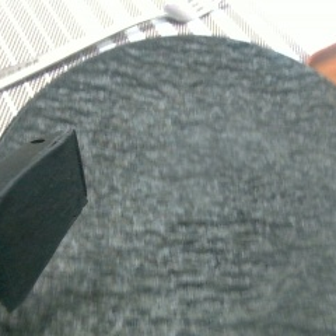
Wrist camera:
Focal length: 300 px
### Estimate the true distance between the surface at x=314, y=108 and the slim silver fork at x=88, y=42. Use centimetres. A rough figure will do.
A string stretched from the surface at x=314, y=108 to the slim silver fork at x=88, y=42 would measure 15 cm.

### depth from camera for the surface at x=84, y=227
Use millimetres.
The camera sees the surface at x=84, y=227 at a depth of 145 mm.

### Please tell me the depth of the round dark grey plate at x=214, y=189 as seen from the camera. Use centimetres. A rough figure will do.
The round dark grey plate at x=214, y=189 is at a depth of 16 cm.

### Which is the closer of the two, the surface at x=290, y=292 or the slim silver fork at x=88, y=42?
Looking at the surface at x=290, y=292 and the slim silver fork at x=88, y=42, the camera sits closer to the surface at x=290, y=292.

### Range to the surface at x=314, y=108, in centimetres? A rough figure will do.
The surface at x=314, y=108 is at a depth of 17 cm.

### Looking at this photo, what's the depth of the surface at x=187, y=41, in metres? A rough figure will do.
From the lens, the surface at x=187, y=41 is about 0.19 m away.

